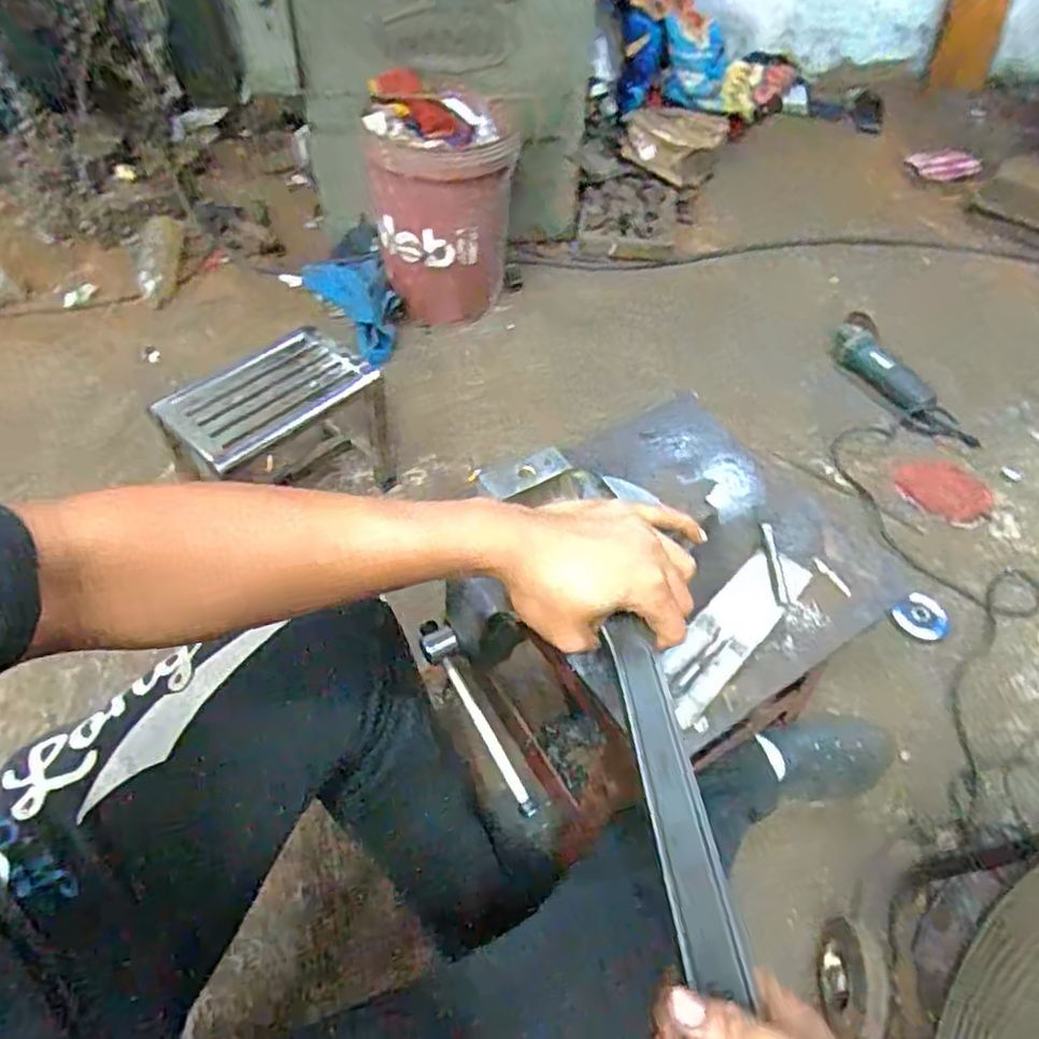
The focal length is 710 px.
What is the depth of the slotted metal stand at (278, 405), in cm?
106.9
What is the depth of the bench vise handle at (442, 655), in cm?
59.0
